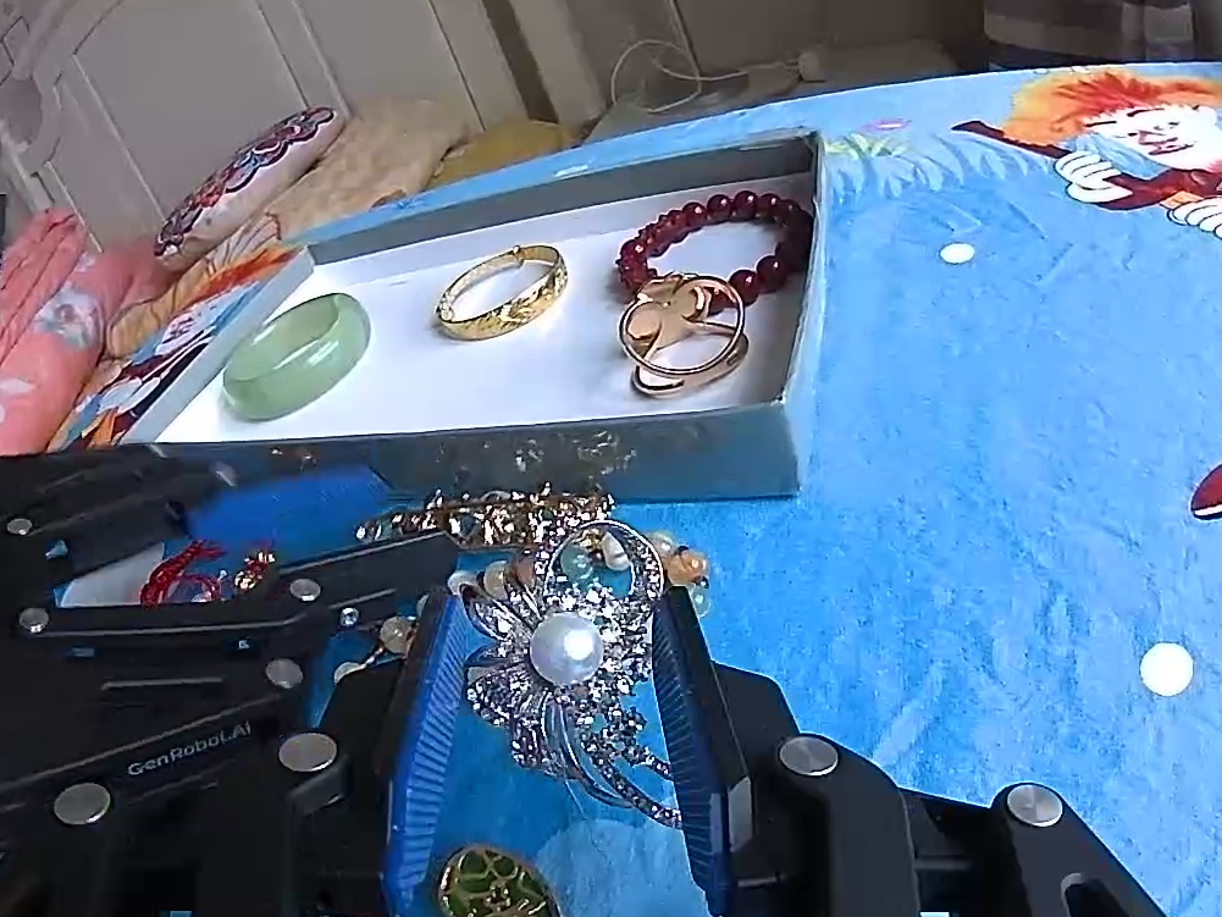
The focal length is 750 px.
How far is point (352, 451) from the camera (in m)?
0.232
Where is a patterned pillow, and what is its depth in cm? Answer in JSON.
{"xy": [292, 148], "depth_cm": 102.7}
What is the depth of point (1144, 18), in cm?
38.7
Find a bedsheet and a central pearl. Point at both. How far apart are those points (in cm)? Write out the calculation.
Bedsheet: at (1160, 523), depth ≈ 13.4 cm
Central pearl: at (563, 648), depth ≈ 11.2 cm
Offset across the image ≈ 14.1 cm
Depth offset = 13.4 − 11.2 = 2.2 cm
Distance = √(offset across the image² + depth offset²) = √(14.1² + 2.2²) = 14.3 cm
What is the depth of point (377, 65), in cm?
115.4
